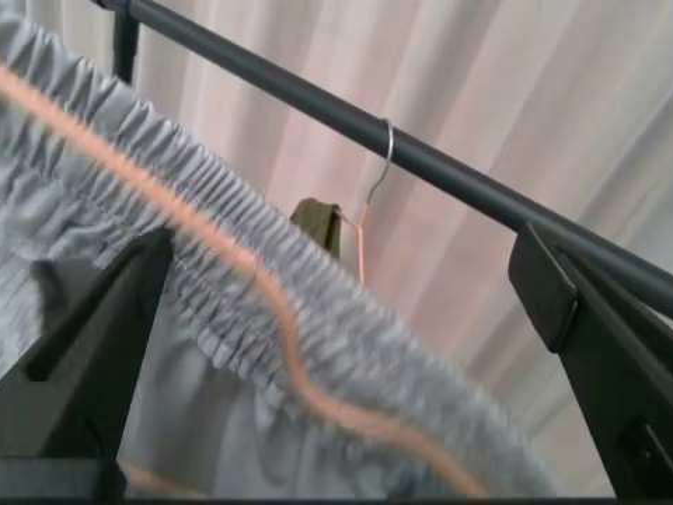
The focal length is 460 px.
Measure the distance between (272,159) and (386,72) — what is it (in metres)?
0.440

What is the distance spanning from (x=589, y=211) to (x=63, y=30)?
5.216ft

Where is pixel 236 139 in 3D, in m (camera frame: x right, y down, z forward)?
(-0.289, -0.322, 1.274)

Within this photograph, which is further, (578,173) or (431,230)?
(431,230)

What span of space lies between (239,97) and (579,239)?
108.3 cm

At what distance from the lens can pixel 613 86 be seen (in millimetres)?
811

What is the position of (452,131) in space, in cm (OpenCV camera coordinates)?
(24.3, -25.9, 98.5)

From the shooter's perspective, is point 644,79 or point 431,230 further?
point 431,230

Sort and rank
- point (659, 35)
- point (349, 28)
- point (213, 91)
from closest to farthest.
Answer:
point (659, 35) → point (349, 28) → point (213, 91)

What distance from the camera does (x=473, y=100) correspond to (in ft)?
3.087

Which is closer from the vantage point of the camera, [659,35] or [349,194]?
[659,35]

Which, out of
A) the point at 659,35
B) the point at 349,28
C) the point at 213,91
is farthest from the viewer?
the point at 213,91

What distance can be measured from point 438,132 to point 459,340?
520mm

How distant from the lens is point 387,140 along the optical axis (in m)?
0.358

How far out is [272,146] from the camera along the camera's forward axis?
1.288 metres

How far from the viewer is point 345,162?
118.0 cm

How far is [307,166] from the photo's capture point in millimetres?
1246

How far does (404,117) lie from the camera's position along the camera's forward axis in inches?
39.95

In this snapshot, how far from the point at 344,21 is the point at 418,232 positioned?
518 mm

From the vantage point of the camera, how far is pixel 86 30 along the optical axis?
55.14 inches

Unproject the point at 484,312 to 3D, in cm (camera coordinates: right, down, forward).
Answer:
(35.0, 14.2, 111.0)

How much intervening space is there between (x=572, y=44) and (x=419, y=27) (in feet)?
0.949

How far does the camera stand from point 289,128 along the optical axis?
48.92 inches
